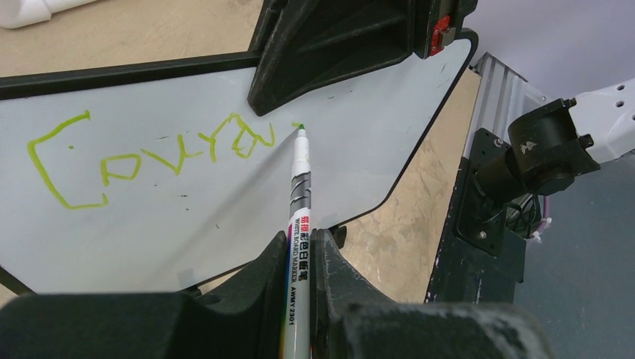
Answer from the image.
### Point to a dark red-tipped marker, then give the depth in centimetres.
No dark red-tipped marker visible.

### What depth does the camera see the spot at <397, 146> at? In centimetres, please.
27.2

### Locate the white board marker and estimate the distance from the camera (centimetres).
<299, 191>, 14.7 centimetres

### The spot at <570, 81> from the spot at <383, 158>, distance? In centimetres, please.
53.5

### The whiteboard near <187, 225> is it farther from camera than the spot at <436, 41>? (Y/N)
Y.

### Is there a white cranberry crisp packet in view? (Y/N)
N.

